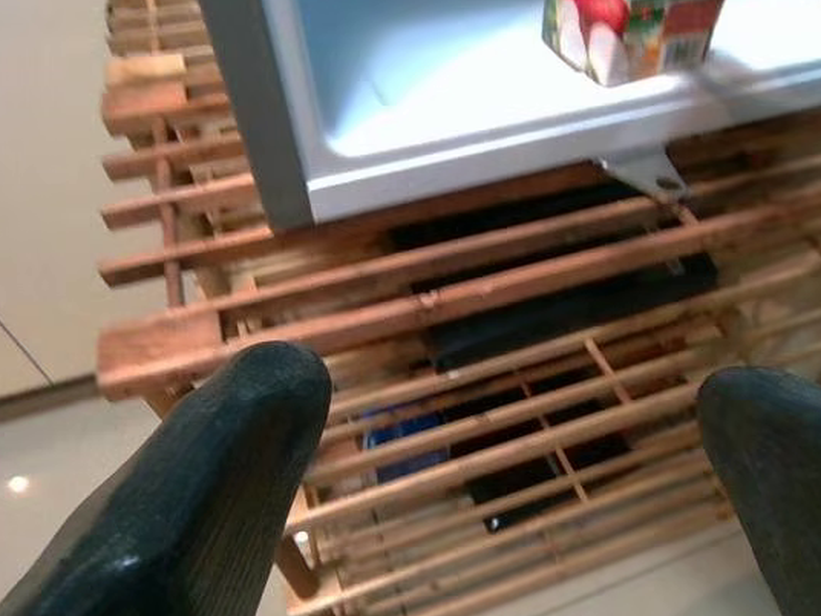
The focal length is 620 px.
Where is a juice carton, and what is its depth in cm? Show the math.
Location: (634, 13)
Endpoints: (542, 22), (716, 22)
Apparent size = 716 - 542 = 174 px
True size ~ 9.5 cm
Distance = focal length * true size / apparent size = 620 * 9.5 / 174 = 33.9 cm
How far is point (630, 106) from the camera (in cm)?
33.4
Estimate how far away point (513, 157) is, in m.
0.323
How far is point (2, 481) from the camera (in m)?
0.905
